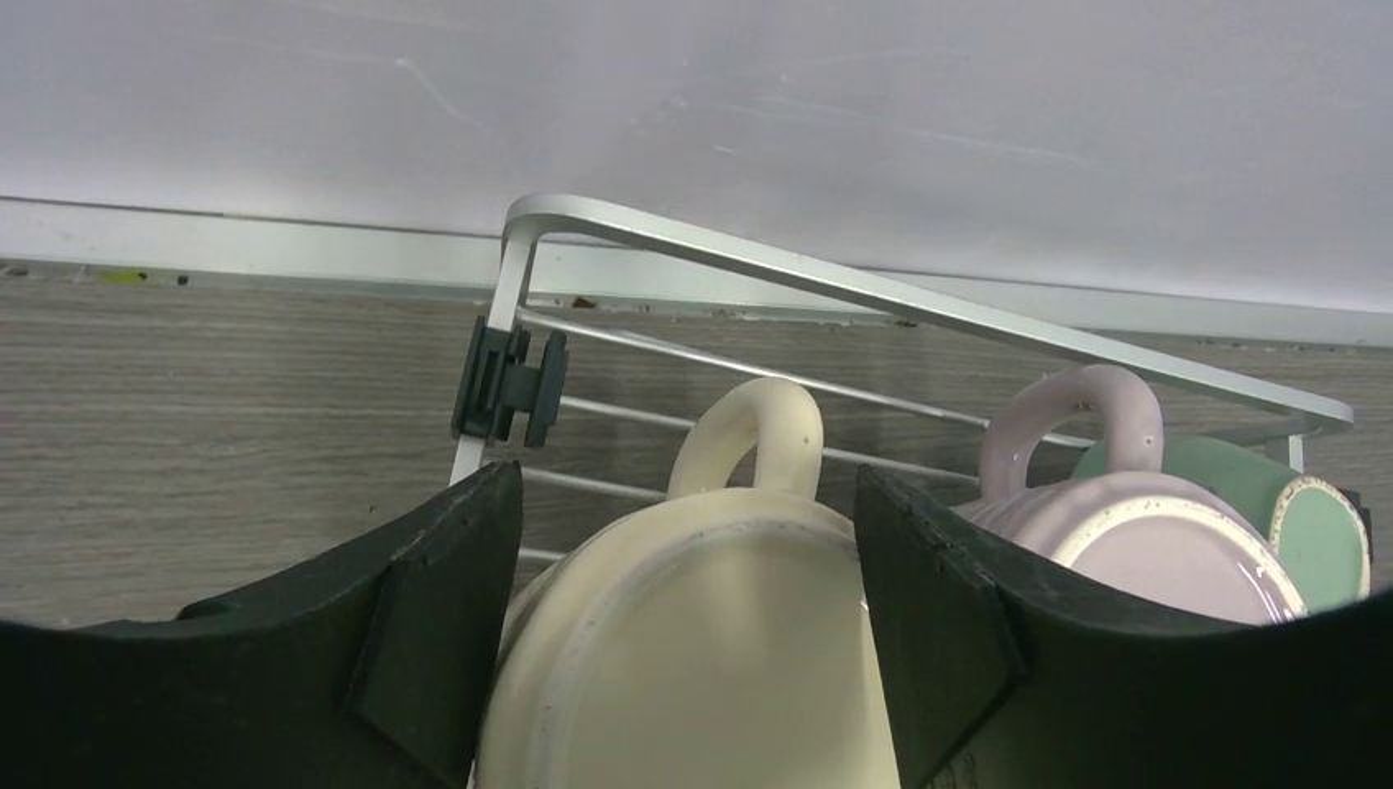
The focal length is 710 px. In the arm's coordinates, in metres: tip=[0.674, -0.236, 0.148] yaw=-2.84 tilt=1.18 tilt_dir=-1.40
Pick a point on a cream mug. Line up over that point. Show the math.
Cream mug: pixel (707, 658)
Where the gripper would land: (684, 484)
Offset right in the image: about 0.000 m
Offset up in the image: about -0.034 m
Image right, in the arm's axes = (cos(yaw), sin(yaw)) = (cos(-2.84), sin(-2.84)) = (-0.955, -0.297)
Image up, in the arm's axes = (-sin(yaw), cos(yaw)) = (0.297, -0.955)
Move = offset right * image right + offset up * image up = 0.000 * (-0.955, -0.297) + (-0.034) * (0.297, -0.955) = (-0.010, 0.032) m
Target = tip + move = (0.674, -0.236) + (-0.010, 0.032) = (0.664, -0.204) m
Length of the move = sqrt((-0.010)^2 + 0.032^2) = 0.034 m
Lined up before moving (within 0.02 m)? 0.034 >= 0.02, so no
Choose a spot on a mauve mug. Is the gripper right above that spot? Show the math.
Mauve mug: pixel (1150, 551)
Where the gripper would land: (684, 484)
Offset right in the image: about 0.112 m
Offset up in the image: about -0.013 m
Image right, in the arm's axes = (cos(yaw), sin(yaw)) = (cos(-2.84), sin(-2.84)) = (-0.955, -0.297)
Image up, in the arm's axes = (-sin(yaw), cos(yaw)) = (0.297, -0.955)
Move = offset right * image right + offset up * image up = 0.112 * (-0.955, -0.297) + (-0.013) * (0.297, -0.955) = (-0.111, -0.021) m
Target = tip + move = (0.674, -0.236) + (-0.111, -0.021) = (0.563, -0.257) m
Length of the move = sqrt((-0.111)^2 + (-0.021)^2) = 0.113 m
Lined up (within 0.02 m)? 0.113 >= 0.02, so no
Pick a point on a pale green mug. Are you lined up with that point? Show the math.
Pale green mug: pixel (1298, 510)
Where the gripper would land: (684, 484)
Offset right in the image: about 0.198 m
Offset up in the image: about 0.002 m
Image right, in the arm's axes = (cos(yaw), sin(yaw)) = (cos(-2.84), sin(-2.84)) = (-0.955, -0.297)
Image up, in the arm's axes = (-sin(yaw), cos(yaw)) = (0.297, -0.955)
Move = offset right * image right + offset up * image up = 0.198 * (-0.955, -0.297) + 0.002 * (0.297, -0.955) = (-0.188, -0.061) m
Target = tip + move = (0.674, -0.236) + (-0.188, -0.061) = (0.486, -0.297) m
Length of the move = sqrt((-0.188)^2 + (-0.061)^2) = 0.198 m
Lined up (within 0.02 m)? 0.198 >= 0.02, so no
